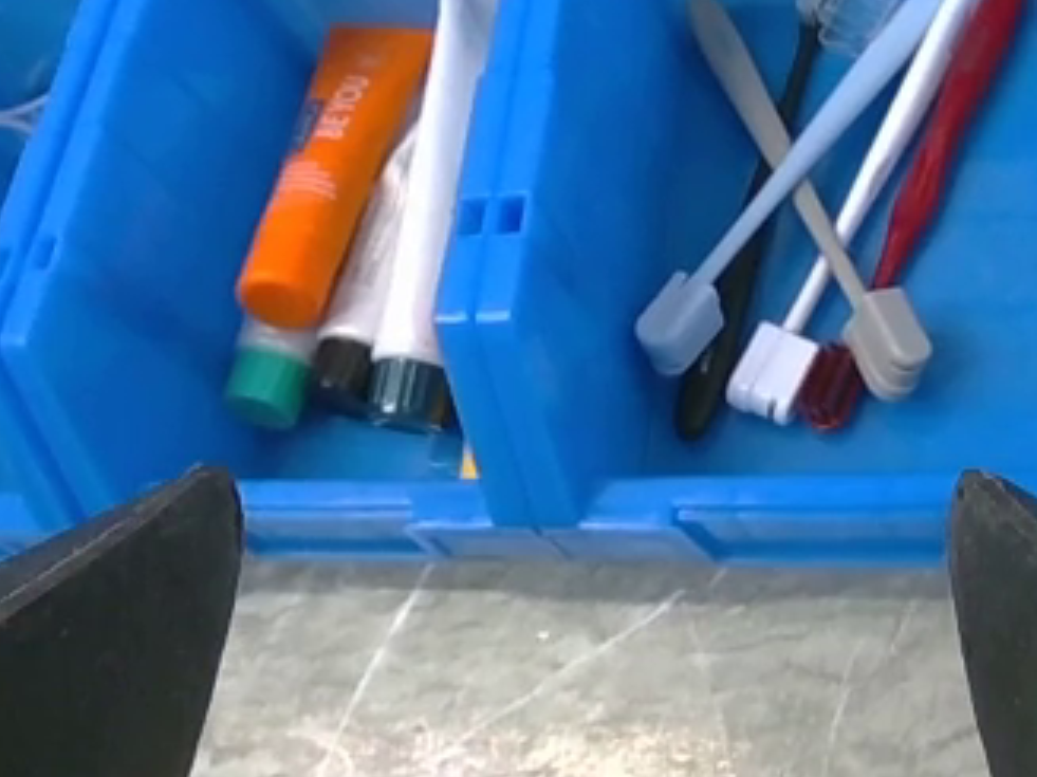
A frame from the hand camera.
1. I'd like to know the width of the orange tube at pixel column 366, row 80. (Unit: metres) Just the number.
0.030
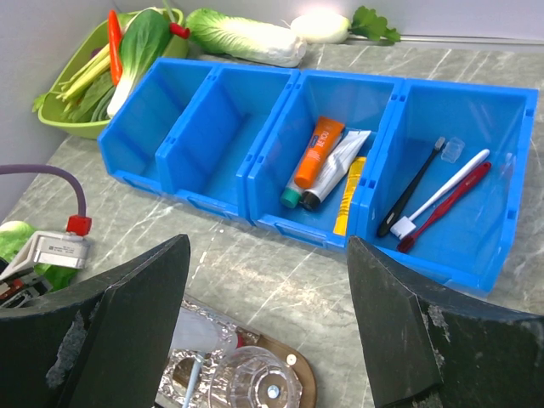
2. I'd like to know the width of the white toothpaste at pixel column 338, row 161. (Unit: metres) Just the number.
0.036
